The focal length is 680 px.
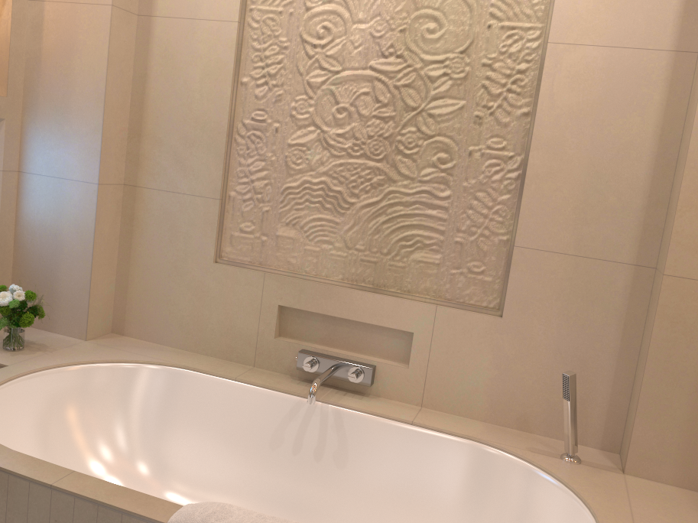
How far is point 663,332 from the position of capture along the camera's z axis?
195 cm

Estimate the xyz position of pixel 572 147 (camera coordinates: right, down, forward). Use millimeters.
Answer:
(691, -354, 2112)

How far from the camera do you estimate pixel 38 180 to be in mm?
2560

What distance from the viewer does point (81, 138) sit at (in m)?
2.48

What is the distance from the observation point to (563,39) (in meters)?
2.09

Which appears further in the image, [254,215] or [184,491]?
[254,215]

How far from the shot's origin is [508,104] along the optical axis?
2.18 meters

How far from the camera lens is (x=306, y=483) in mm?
2228

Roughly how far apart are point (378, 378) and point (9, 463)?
47.4 inches

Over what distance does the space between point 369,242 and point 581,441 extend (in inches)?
37.3

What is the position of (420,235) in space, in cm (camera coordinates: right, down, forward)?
(24, -9, 231)

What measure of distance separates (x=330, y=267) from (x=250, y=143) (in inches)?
21.4

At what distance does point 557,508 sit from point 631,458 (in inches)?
11.5

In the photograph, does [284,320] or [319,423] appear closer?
[319,423]

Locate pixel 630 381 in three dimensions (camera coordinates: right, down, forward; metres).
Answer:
(0.87, 0.37, 2.13)

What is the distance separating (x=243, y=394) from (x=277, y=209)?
667 mm

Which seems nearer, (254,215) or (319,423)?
(319,423)

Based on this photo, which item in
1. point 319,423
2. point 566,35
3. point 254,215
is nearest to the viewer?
point 566,35

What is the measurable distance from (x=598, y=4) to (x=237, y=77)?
1.23 metres

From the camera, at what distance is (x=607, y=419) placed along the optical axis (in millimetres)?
2166

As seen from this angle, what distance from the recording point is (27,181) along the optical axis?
258 centimetres

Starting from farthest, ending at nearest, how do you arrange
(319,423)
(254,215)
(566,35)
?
(254,215), (319,423), (566,35)

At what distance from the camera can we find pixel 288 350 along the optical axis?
248 centimetres
